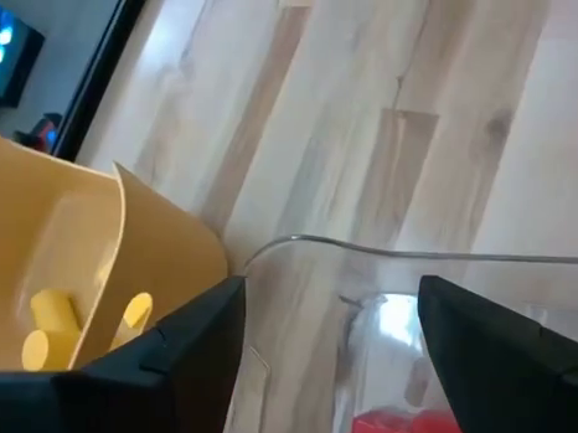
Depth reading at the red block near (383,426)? 22.2 cm
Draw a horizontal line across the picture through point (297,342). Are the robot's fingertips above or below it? above
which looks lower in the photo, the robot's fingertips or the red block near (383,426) the red block near (383,426)
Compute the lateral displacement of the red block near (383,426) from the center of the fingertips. right 4.0 cm
